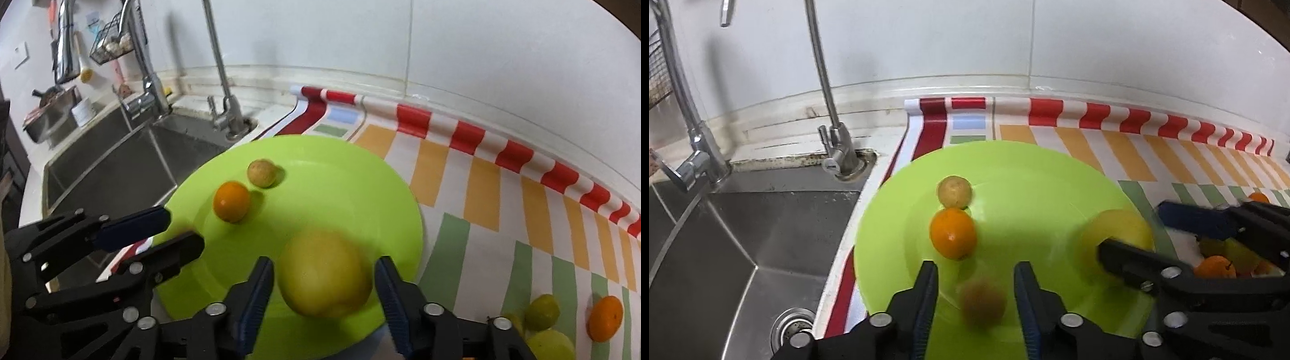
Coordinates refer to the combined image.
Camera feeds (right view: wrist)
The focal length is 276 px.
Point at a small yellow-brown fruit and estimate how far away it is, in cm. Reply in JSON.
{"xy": [955, 190], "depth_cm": 20.9}
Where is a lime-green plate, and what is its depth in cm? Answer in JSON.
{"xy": [1024, 182], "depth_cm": 24.9}
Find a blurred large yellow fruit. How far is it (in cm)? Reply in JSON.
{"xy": [1118, 233], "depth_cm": 14.3}
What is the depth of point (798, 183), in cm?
29.3
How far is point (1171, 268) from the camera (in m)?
0.091
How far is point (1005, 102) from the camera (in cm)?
32.0
